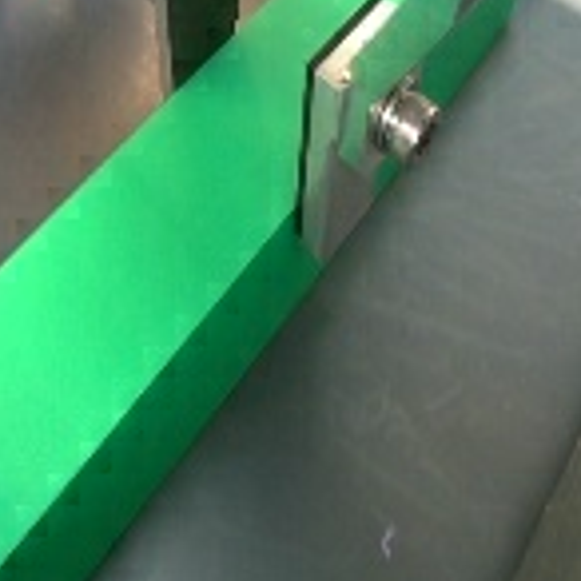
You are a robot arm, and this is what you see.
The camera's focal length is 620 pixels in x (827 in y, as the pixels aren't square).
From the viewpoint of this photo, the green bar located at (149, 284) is 12 centimeters away.
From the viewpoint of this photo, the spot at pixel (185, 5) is 14 centimeters away.
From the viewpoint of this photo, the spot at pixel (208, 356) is 13 centimeters away.
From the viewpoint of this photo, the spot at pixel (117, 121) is 19 centimeters away.
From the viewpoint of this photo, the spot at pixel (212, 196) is 13 centimeters away.
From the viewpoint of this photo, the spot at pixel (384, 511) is 15 centimeters away.
